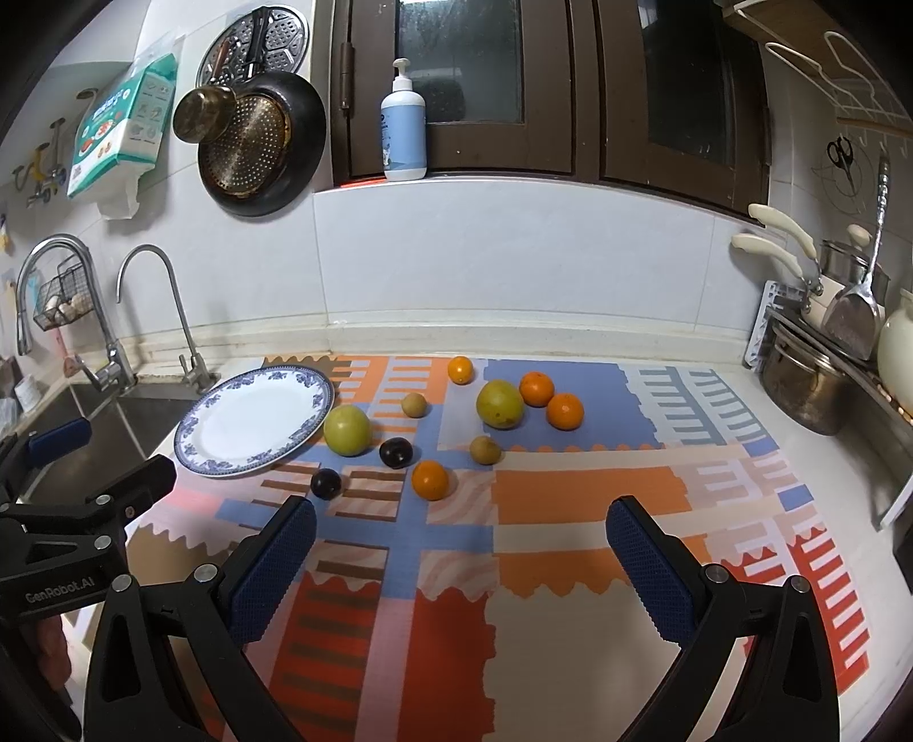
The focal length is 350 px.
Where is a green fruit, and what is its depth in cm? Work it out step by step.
Pixel: (347, 431)
Endpoints: (348, 404), (348, 456)
Apparent span = 456 - 404 = 52 px
Actual span ≈ 4.9 cm
Distance = focal length * actual span / apparent span = 350 * 4.9 / 52 = 33.0 cm
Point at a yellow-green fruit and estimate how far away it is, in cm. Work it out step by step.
Pixel: (500, 405)
Endpoints: (478, 394), (522, 416)
Apparent span = sqrt((522 - 478)^2 + (416 - 394)^2) = 49 px
Actual span ≈ 5.0 cm
Distance = focal length * actual span / apparent span = 350 * 5.0 / 49 = 35.7 cm
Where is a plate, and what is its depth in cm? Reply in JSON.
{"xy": [254, 421], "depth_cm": 37.2}
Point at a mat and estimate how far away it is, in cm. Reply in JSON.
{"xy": [571, 502], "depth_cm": 27.9}
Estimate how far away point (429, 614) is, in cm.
19.9
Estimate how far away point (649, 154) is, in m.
0.40
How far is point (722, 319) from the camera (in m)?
0.47
